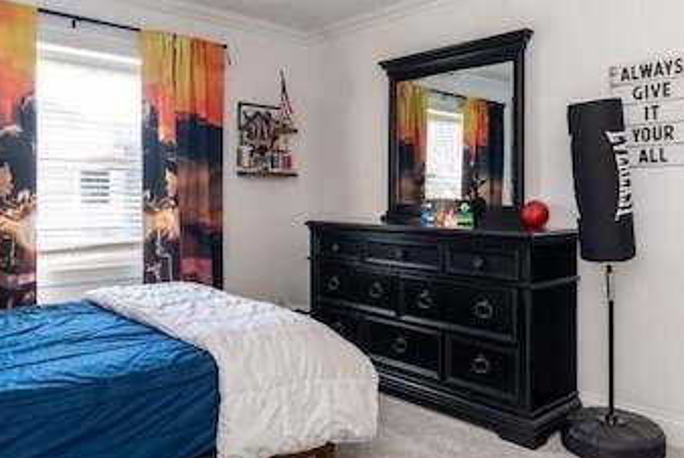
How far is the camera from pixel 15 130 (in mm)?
3494

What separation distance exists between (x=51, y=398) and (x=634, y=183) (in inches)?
108

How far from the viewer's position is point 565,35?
3293 millimetres

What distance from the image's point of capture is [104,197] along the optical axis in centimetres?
394

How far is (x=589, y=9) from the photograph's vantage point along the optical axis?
10.4 feet

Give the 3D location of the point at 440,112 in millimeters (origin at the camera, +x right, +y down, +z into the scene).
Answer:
(657, -776, 3952)

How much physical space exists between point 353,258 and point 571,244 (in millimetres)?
1332

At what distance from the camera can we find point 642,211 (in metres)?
3.04

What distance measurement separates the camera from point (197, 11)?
168 inches

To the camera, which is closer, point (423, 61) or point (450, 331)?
point (450, 331)

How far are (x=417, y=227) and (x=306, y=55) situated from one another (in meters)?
2.21

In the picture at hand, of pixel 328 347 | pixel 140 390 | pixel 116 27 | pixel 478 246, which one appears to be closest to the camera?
pixel 140 390

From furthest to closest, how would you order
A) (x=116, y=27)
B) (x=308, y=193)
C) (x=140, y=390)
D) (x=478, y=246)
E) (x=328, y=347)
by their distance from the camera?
(x=308, y=193) → (x=116, y=27) → (x=478, y=246) → (x=328, y=347) → (x=140, y=390)

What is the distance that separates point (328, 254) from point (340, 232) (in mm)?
196

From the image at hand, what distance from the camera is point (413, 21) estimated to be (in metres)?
4.14

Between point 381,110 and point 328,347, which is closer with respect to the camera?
point 328,347

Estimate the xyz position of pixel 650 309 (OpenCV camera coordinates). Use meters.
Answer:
(1.57, 0.40, 3.05)

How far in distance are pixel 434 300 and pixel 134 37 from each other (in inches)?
101

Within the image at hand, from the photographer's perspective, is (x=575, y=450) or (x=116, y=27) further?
(x=116, y=27)

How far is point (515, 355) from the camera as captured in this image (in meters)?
3.05

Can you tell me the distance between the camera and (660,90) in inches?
115

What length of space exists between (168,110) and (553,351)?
2.81 metres

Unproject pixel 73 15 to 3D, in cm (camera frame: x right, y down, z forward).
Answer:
(-164, -132, 375)
